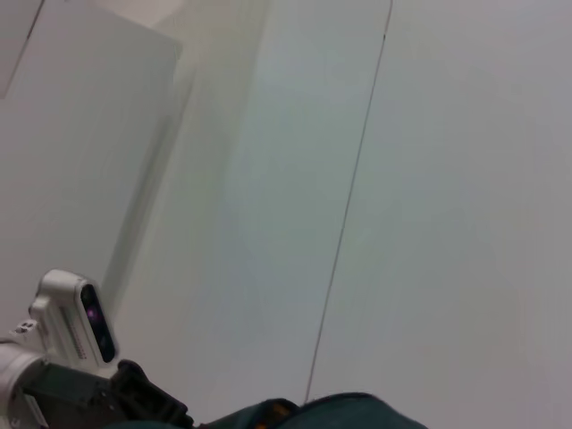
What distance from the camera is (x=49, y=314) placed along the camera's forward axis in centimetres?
47.9

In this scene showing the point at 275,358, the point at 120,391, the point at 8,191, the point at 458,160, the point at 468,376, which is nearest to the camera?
the point at 120,391

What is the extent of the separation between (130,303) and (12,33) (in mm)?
786

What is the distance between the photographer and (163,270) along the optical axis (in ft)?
4.019

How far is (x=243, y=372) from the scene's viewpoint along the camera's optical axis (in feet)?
2.843

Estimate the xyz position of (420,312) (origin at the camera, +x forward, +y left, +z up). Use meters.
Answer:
(0.652, -0.154, -0.115)

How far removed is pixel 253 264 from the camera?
37.02 inches

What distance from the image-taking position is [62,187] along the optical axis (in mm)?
1432

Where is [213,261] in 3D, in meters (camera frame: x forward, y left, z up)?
(1.050, 0.154, -0.087)

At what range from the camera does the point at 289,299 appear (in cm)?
84.1

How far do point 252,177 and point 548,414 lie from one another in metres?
0.665

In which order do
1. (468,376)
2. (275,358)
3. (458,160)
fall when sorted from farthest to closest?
(275,358)
(458,160)
(468,376)

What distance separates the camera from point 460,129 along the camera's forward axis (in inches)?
27.31

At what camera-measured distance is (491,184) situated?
63.4cm

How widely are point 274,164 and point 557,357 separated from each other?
0.596m

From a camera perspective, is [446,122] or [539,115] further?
[446,122]

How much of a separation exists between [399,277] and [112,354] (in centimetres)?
35.9

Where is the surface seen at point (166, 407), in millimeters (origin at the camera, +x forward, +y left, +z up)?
(355, 82, -124)

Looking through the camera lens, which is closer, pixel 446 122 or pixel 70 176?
pixel 446 122

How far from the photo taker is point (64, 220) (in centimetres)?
142.2

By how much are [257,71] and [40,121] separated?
65.7 centimetres

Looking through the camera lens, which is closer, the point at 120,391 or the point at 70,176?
the point at 120,391

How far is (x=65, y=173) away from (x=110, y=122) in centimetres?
18.4
